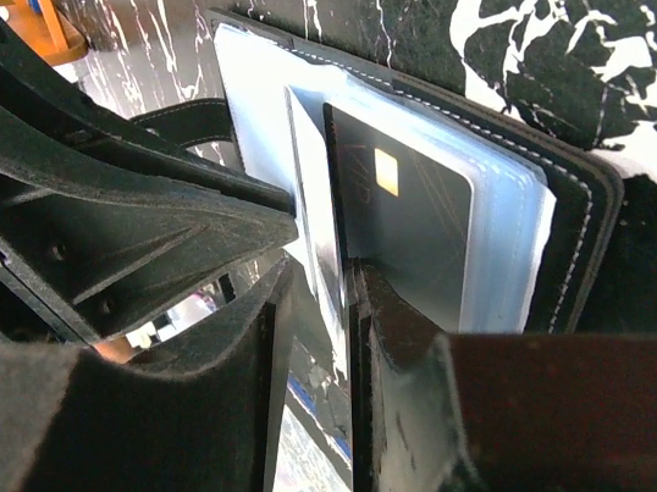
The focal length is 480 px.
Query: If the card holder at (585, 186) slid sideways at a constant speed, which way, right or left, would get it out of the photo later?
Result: Left
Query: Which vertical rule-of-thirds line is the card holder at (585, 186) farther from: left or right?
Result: Left
